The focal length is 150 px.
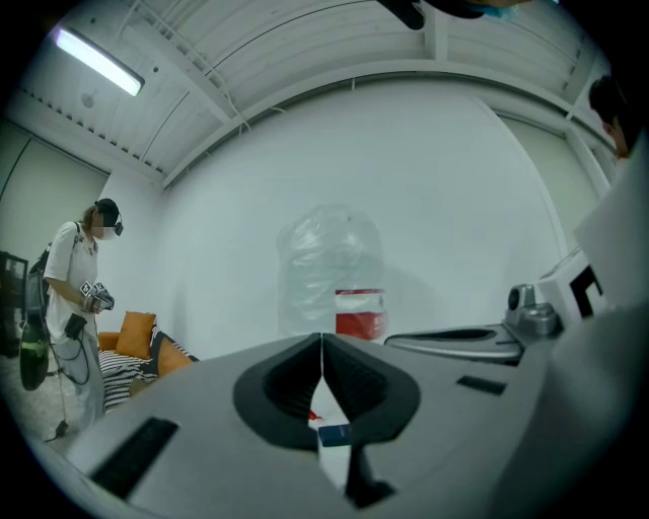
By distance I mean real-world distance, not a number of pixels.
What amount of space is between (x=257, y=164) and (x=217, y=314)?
3.413ft

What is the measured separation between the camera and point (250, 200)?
34.08 inches

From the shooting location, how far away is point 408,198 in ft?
1.819

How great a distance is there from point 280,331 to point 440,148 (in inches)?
39.43

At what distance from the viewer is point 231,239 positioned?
0.844 meters

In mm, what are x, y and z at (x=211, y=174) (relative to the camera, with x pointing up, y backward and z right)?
(852, -1206, -1132)

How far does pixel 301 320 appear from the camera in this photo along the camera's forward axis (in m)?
0.278

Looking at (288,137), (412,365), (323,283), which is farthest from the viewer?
(288,137)

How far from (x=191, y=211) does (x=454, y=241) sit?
1.959 metres

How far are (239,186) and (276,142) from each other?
42.7 centimetres

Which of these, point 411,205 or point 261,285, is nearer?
point 411,205

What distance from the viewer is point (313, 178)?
0.735m

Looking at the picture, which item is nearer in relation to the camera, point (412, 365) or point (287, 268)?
point (412, 365)

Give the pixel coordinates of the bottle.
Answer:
[331, 274]

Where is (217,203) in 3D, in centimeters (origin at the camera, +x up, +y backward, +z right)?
(44.3, -101.1, -83.6)

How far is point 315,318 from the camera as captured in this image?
26.8cm

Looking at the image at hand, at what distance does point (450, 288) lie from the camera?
0.434 m

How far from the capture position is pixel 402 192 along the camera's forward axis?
0.568 m
